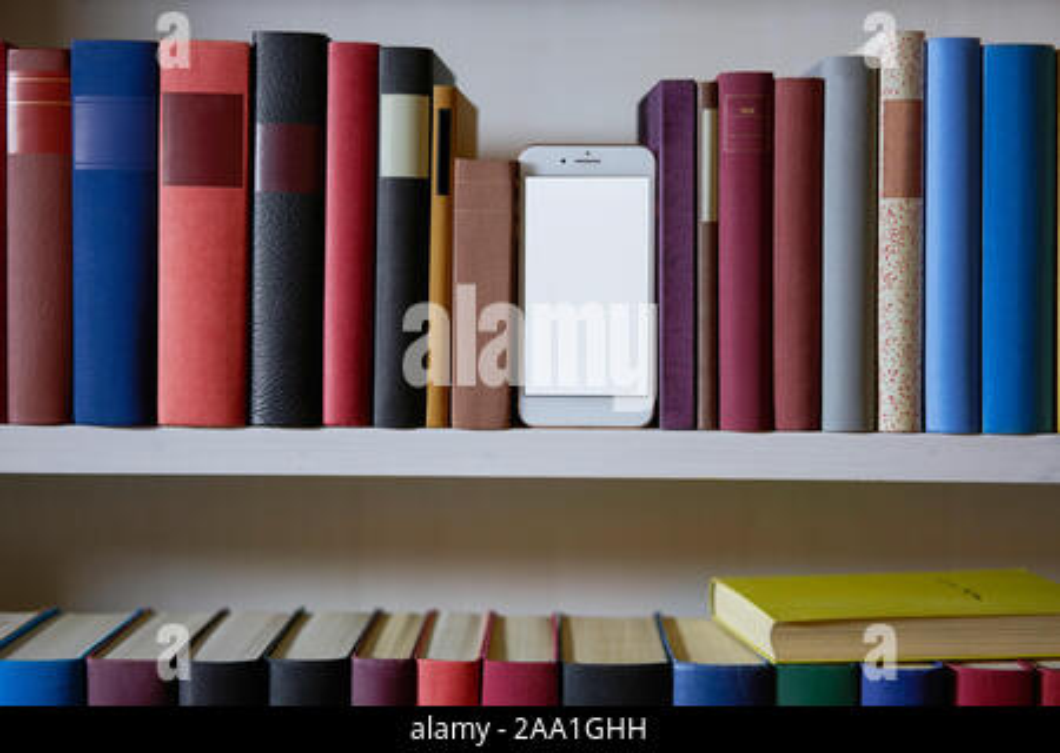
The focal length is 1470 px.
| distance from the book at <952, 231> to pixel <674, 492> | 27 centimeters. |
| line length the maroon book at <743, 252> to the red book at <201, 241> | 28 centimeters. |
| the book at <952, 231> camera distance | 75 centimeters. |
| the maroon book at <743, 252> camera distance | 76 centimeters. |
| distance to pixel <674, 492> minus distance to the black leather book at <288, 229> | 20 centimeters. |
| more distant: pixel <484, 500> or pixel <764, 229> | Pixel <484, 500>. |
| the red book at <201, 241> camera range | 75 centimeters. |
